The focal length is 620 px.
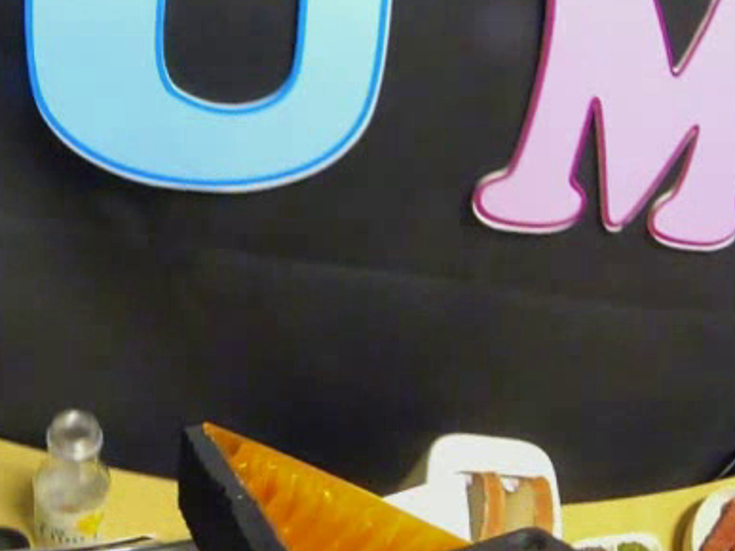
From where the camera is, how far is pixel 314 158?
0.471 m

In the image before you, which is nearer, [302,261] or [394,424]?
[302,261]

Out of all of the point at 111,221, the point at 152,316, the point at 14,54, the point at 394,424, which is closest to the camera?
the point at 14,54

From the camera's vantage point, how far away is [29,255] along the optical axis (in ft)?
1.465

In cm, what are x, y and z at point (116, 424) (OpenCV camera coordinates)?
(-23.3, 17.4, 55.4)

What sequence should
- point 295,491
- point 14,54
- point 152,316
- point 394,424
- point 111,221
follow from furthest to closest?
point 394,424 → point 152,316 → point 111,221 → point 14,54 → point 295,491

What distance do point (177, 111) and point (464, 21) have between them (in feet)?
0.815

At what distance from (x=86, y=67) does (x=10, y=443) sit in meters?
0.447

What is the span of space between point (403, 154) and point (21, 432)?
481mm

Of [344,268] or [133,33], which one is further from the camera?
[344,268]

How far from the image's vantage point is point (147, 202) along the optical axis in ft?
1.492

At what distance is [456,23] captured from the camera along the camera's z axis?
45.2cm

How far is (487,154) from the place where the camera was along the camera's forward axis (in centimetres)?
50.7

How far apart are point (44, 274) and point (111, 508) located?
0.988 ft

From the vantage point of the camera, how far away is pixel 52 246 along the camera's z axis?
0.449m

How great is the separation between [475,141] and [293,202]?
16.6 cm

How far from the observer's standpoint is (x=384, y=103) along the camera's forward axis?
18.43 inches

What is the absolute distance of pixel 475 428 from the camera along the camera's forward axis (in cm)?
63.4

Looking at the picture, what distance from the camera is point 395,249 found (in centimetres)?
52.5

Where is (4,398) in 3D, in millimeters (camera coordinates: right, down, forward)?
(-342, 151, 515)

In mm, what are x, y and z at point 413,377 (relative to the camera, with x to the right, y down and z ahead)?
(51, 108, 591)

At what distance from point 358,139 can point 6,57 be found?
290 mm

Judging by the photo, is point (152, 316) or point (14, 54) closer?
point (14, 54)
